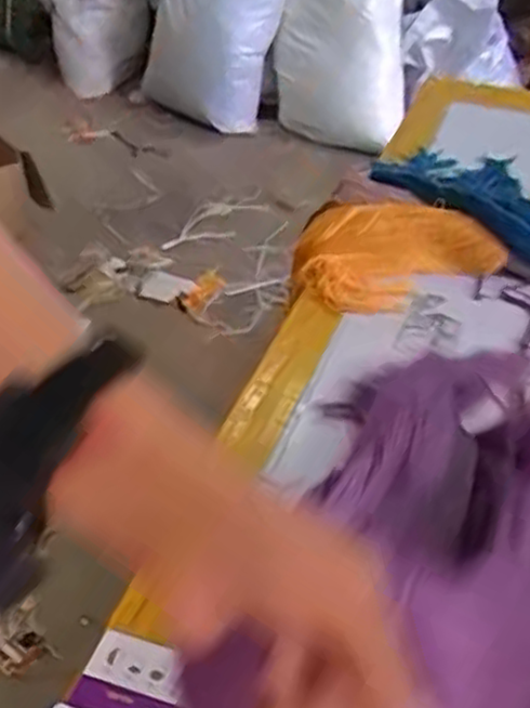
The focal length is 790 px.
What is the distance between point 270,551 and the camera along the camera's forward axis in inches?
10.32

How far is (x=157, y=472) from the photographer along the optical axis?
27.4 cm

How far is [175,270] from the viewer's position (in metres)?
2.077

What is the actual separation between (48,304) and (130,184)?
230.8 centimetres

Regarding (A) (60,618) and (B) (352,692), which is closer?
(B) (352,692)

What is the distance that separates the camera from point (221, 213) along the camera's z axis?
2.433 metres

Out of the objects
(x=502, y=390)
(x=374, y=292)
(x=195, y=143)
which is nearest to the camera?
(x=502, y=390)

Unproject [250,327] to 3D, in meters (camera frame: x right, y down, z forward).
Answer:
(-0.035, -0.060, 1.880)

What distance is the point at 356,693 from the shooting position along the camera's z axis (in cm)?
26.4

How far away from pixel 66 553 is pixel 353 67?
1975 mm

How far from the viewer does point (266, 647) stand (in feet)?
0.901

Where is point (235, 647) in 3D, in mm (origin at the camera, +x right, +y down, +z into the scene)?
(-11, 109, 285)

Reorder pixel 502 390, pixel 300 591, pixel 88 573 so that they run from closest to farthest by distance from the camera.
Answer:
pixel 300 591
pixel 502 390
pixel 88 573

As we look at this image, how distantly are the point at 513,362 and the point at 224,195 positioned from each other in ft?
6.617

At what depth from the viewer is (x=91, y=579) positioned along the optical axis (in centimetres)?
121.0

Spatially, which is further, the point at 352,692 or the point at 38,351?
the point at 38,351

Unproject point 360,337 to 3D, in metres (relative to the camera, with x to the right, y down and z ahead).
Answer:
(0.082, -0.014, 0.686)

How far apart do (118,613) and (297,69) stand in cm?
256.1

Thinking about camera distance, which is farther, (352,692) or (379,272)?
(379,272)

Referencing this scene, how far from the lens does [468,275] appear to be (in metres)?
0.774

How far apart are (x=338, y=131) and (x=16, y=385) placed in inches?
100.07

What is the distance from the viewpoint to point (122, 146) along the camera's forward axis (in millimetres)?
2757

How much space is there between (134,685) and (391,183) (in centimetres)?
57.9
